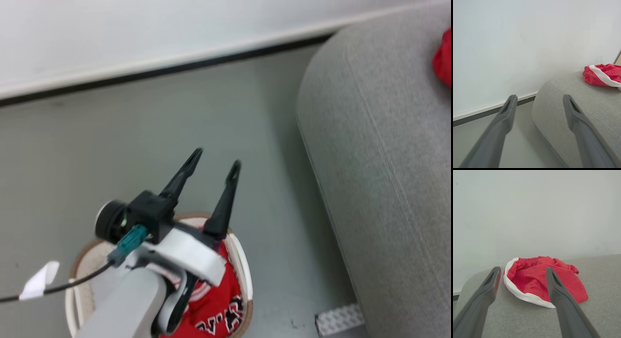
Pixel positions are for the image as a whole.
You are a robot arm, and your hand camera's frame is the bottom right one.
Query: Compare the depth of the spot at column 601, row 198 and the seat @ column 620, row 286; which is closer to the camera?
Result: The seat @ column 620, row 286
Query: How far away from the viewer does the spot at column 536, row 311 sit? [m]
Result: 0.227 m
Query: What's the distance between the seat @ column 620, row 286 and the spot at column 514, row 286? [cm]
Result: 30.0 cm
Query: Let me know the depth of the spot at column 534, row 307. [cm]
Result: 23.7 cm
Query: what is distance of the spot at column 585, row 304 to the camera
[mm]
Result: 252 mm
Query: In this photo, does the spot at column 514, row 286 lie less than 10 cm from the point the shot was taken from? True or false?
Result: False
